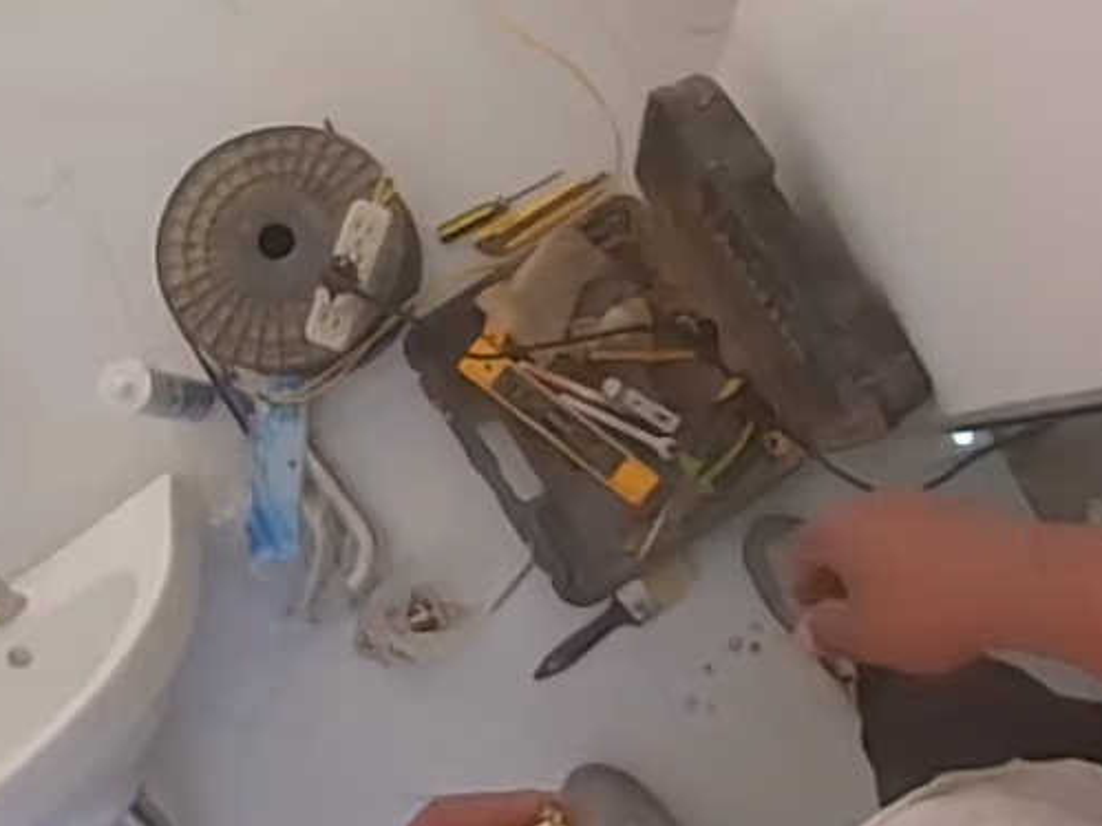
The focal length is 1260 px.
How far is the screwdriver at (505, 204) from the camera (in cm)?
132.9
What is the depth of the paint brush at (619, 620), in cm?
125.1
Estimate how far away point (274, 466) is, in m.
1.261
